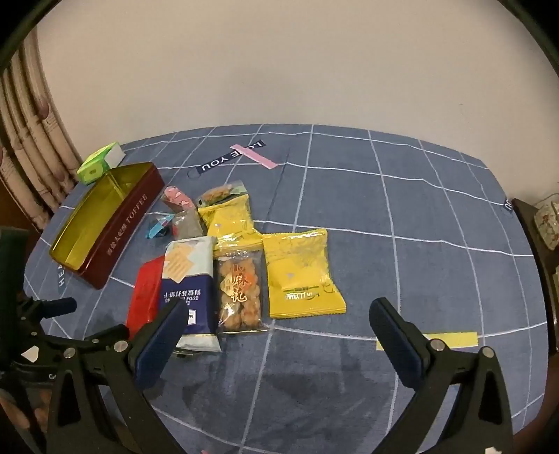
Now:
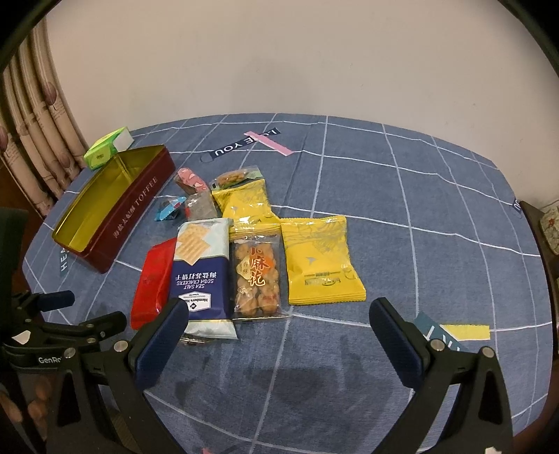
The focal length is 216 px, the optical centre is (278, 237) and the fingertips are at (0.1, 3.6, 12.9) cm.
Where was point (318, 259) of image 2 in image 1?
[297, 275]
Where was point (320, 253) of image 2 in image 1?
[299, 268]
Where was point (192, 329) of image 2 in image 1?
[180, 343]
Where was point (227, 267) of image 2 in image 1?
[211, 284]
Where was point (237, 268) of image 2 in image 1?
[221, 284]
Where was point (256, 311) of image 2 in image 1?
[239, 325]
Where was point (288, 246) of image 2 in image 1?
[269, 261]
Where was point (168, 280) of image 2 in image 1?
[157, 297]
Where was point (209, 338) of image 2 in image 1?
[196, 351]
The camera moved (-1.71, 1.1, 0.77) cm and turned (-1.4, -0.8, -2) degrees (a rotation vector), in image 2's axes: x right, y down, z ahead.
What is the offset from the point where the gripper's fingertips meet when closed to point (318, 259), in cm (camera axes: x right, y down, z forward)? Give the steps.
Match in image 1: (297, 275)
Lens distortion: small
With the camera's turn undone = (297, 275) rotated by (1.4, 0.8, 2) degrees = (299, 270)
Shift in x = 299 − 318 = -19 px
Pixels from centre = 299 − 278 = 21 px
Depth = (focal length × move right − pixels from centre × move ahead) / shift = (216 × (-1.71) − 21 × 0.77) / (-19) = (-369.36 − 16.17) / (-19) = -385.53 / (-19) = 20.3 cm
Right of the camera = (x − centre x) × depth / focal length = (318 − 278) × 20.3 / 216 = 3.8 cm
Down from the camera = (y − centre y) × depth / focal length = (259 − 237) × 20.3 / 216 = 2.1 cm
From the fingertips = (right, down, depth) − fingertips = (3.8, 2.1, 20.3) − (0.1, 3.6, 12.9) = (3.7, -1.5, 7.4) cm
If I closed now, would that point be between the fingertips? no
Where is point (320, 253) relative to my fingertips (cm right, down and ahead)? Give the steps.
Match in image 1: (299, 268)
Lens distortion: small
With the camera's turn undone = (299, 268) rotated by (1.4, 0.8, 2) degrees = (301, 263)
Shift in x = 301 − 320 = -19 px
Pixels from centre = 301 − 278 = 23 px
Depth = (focal length × move right − pixels from centre × move ahead) / shift = (216 × (-1.71) − 23 × 0.77) / (-19) = (-369.36 − 17.71) / (-19) = -387.07 / (-19) = 20.4 cm
Right of the camera = (x − centre x) × depth / focal length = (320 − 278) × 20.4 / 216 = 4.0 cm
Down from the camera = (y − centre y) × depth / focal length = (253 − 237) × 20.4 / 216 = 1.5 cm
From the fingertips = (right, down, depth) − fingertips = (4.0, 1.5, 20.4) − (0.1, 3.6, 12.9) = (3.9, -2.1, 7.5) cm
If I closed now, would that point be between the fingertips? no
